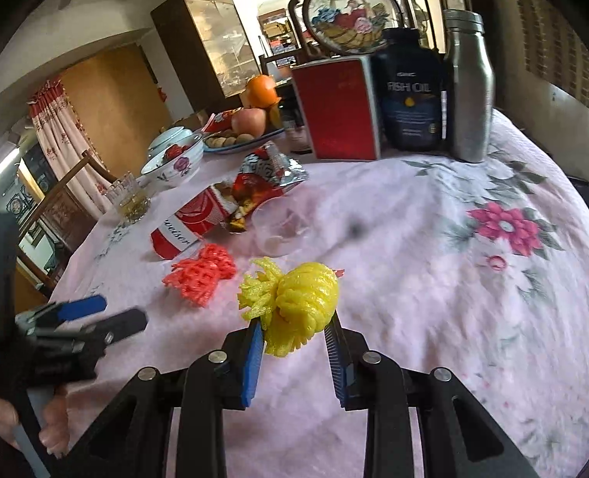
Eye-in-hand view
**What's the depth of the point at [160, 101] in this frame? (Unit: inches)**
77.3 inches

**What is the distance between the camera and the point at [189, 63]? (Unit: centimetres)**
171.2 centimetres

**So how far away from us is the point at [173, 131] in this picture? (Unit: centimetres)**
51.1 centimetres

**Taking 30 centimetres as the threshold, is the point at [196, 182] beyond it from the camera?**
Yes

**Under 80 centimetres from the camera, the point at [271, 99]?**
Yes

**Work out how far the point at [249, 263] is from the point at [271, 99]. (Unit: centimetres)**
37.1 centimetres

